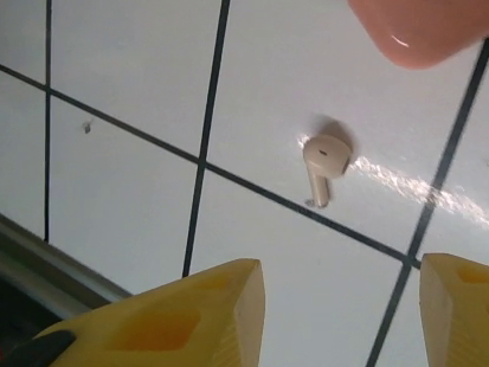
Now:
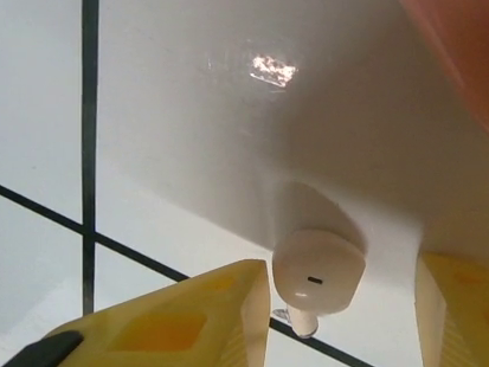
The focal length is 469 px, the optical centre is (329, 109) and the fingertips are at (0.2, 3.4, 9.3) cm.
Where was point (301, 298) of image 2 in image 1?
[317, 168]
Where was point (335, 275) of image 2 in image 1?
[334, 151]
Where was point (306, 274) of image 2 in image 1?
[318, 148]
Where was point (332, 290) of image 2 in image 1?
[332, 162]
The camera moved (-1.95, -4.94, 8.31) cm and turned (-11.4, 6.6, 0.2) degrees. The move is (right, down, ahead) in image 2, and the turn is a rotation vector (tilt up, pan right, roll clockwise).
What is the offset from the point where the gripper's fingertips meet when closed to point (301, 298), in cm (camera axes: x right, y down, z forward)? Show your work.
Same point in image 1: (317, 168)
Lens distortion: small
With the camera's turn undone = (317, 168) rotated by (11.4, -6.6, -0.2) degrees = (263, 74)
Shift in y = 74 − 298 = -224 px
Pixels from centre = 74 − 109 = -35 px
Depth = (focal length × move down − pixels from centre × move ahead) ÷ shift = (469 × (-4.94) − (-35) × 8.31) ÷ (-224) = (-2316.86 − (-290.85)) ÷ (-224) = -2026.01 ÷ (-224) = 9.0 cm
Right of the camera = (x − centre x) × depth ÷ focal length = (301 − 329) × 9.0 ÷ 469 = -0.5 cm
Down from the camera = (y − centre y) × depth ÷ focal length = (298 − 109) × 9.0 ÷ 469 = 3.6 cm
From the fingertips = (right, down, depth) − fingertips = (-0.5, 3.6, 9.0) − (0.2, 3.4, 9.3) = (-0.7, 0.2, -0.3) cm
If I closed now, would that point be between the fingertips? yes
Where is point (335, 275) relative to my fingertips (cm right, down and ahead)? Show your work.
Same point in image 1: (334, 151)
Lens distortion: small
With the camera's turn undone = (334, 151) rotated by (11.4, -6.6, -0.2) degrees = (280, 57)
Shift in y = 57 − 275 = -218 px
Pixels from centre = 57 − 109 = -52 px
Depth = (focal length × move down − pixels from centre × move ahead) ÷ shift = (469 × (-4.94) − (-52) × 8.31) ÷ (-218) = (-2316.86 − (-432.12)) ÷ (-218) = -1884.74 ÷ (-218) = 8.6 cm
Right of the camera = (x − centre x) × depth ÷ focal length = (335 − 329) × 8.6 ÷ 469 = 0.1 cm
Down from the camera = (y − centre y) × depth ÷ focal length = (275 − 109) × 8.6 ÷ 469 = 3.0 cm
From the fingertips = (right, down, depth) − fingertips = (0.1, 3.0, 8.6) − (0.2, 3.4, 9.3) = (-0.1, -0.4, -0.7) cm
If I closed now, would that point be between the fingertips? yes
